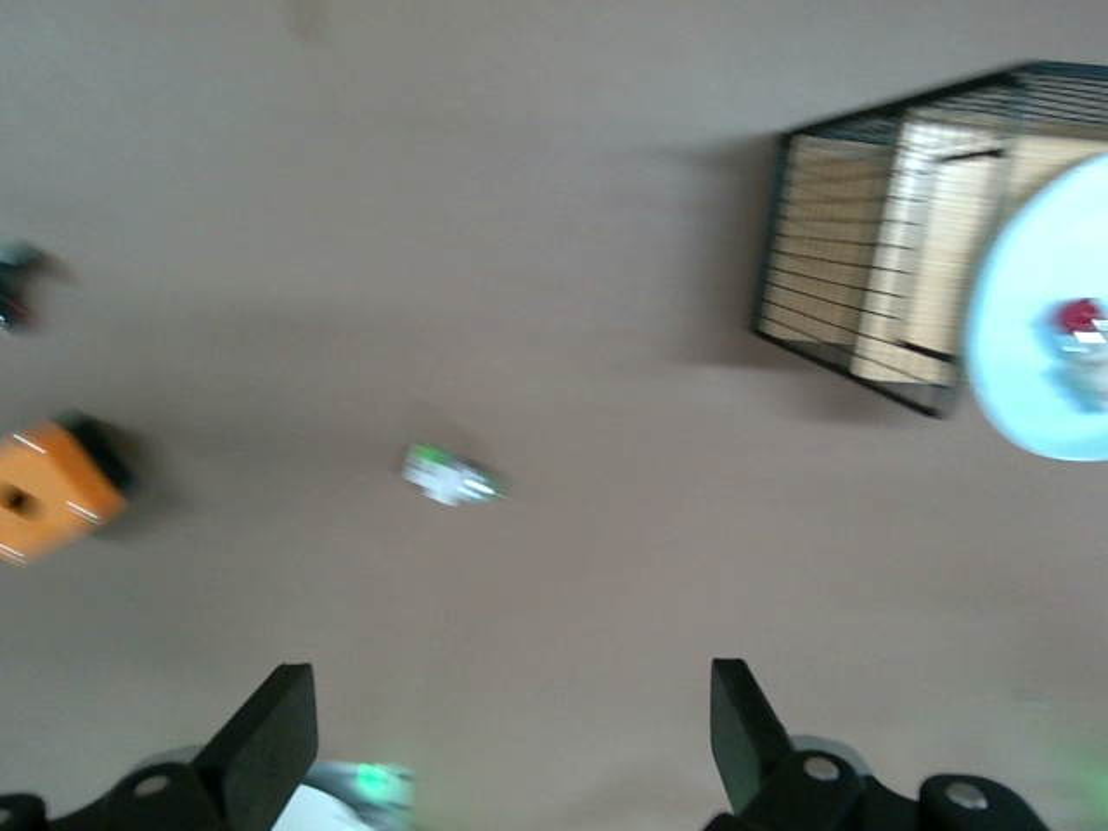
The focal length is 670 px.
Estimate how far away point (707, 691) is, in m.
0.667
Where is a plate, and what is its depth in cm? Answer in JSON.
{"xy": [1024, 374], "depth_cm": 40.9}
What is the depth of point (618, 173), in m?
0.508
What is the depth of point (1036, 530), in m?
0.645
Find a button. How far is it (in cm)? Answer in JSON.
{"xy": [1077, 328], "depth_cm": 39.3}
